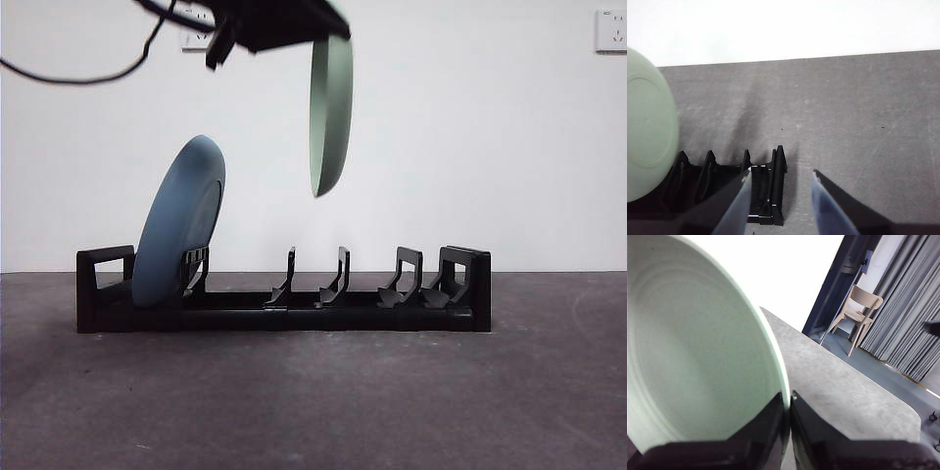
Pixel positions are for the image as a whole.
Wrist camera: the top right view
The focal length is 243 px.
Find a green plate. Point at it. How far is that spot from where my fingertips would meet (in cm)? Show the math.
Where the fingertips would meet: pixel (781, 175), depth ≈ 13.4 cm
Green plate: pixel (637, 121), depth ≈ 30.4 cm
Ahead = object depth - fingertip depth = 30.4 - 13.4 = 17.0 cm
Right of the fingertips ≈ -17.9 cm
Down from the fingertips ≈ -3.5 cm
Total distance = √(ahead² + right² + down²) = √(17.0² + (-17.9)² + (-3.5)²) = 24.9 cm
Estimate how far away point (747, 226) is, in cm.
43.5
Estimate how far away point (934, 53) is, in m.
0.685
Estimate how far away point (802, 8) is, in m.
0.651
